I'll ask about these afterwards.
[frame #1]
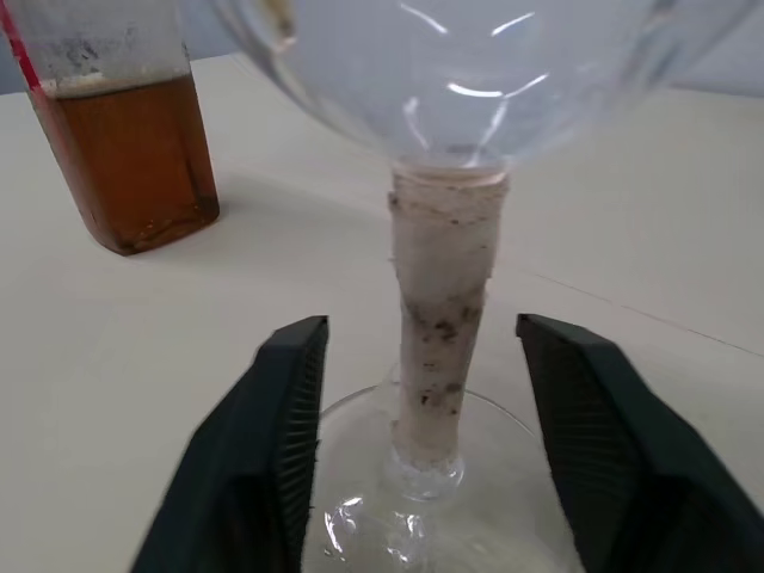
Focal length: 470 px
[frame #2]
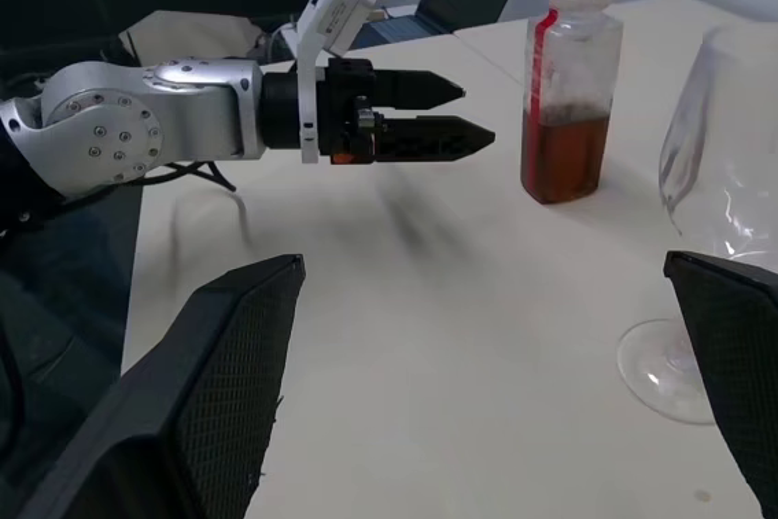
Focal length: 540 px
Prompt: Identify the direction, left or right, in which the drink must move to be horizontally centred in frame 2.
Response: left

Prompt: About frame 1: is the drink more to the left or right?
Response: left

